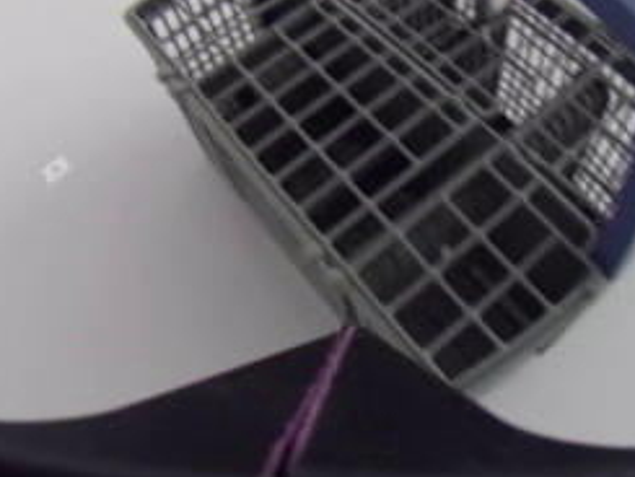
With the surface at [625, 340] as zero, what's the depth of the surface at [102, 89]? Report lengths in centimetres. Number only.

11.8

Need the farther of the surface at [102, 16] and the surface at [579, 340] from the camera.

surface at [102, 16]

camera-to-surface at [32, 206] minus camera-to-surface at [198, 359]? Report lengths in centimetres. Number only.

5.6

depth from camera for the surface at [454, 164]
Report lengths in centimetres. Number only.

20.2

